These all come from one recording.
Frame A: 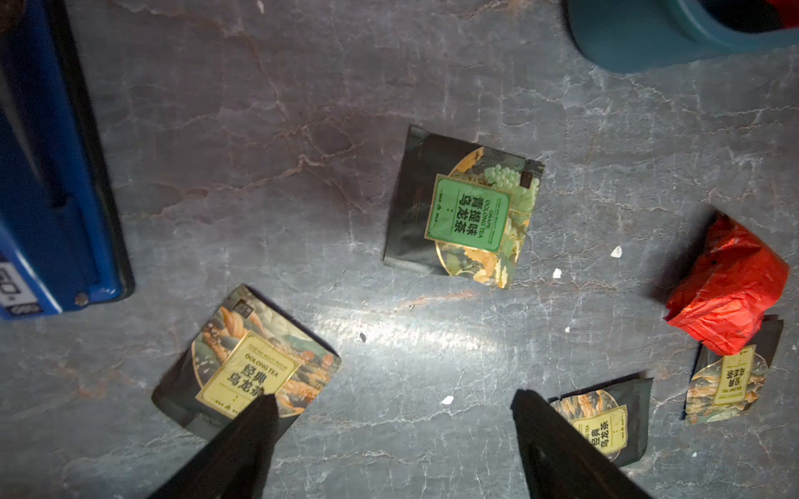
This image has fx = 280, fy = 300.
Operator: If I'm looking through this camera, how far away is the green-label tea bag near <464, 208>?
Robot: approximately 6.9 inches
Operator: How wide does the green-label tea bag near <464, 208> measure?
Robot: approximately 3.5 inches
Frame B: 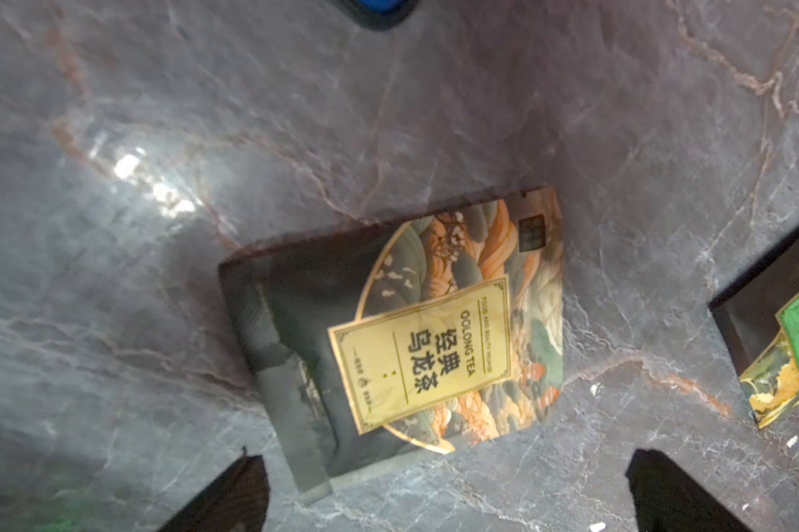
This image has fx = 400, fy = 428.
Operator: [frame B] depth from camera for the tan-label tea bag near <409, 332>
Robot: approximately 4.3 inches
